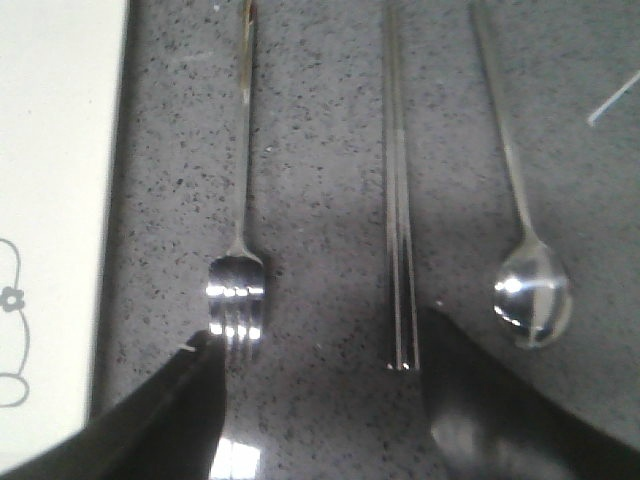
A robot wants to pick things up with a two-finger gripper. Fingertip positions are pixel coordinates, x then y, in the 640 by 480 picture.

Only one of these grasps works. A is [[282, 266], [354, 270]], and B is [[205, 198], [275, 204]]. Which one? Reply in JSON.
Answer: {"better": "B", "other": "misses"}

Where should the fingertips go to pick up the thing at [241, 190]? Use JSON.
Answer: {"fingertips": [[187, 195], [294, 195]]}

